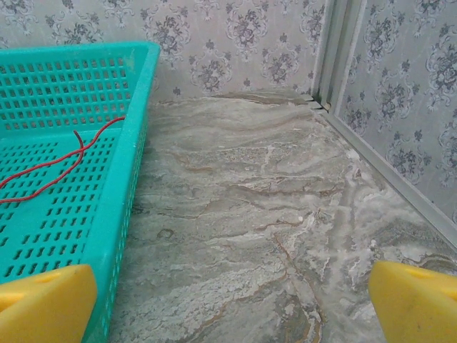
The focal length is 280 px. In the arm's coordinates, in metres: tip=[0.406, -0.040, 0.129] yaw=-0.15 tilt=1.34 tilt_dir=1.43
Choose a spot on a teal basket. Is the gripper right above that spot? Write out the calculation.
Teal basket: pixel (59, 89)
Going straight down, the gripper lands: below the image
Gap right in the image ≈ -0.211 m
Gap up in the image ≈ 0.282 m
Image right, in the arm's axes = (cos(yaw), sin(yaw)) = (cos(-0.15), sin(-0.15)) = (0.989, -0.149)
Image up, in the arm's axes = (-sin(yaw), cos(yaw)) = (0.149, 0.989)
Move = gap right × image right + gap up × image up = -0.211 × (0.989, -0.149) + 0.282 × (0.149, 0.989) = (-0.167, 0.310) m
New position = tip + move = (0.406, -0.040) + (-0.167, 0.310) = (0.239, 0.270) m
Length of the move = √((-0.167)² + 0.310²) = 0.352 m
Lined up (within 0.02 m)? 0.352 ≥ 0.02, so no
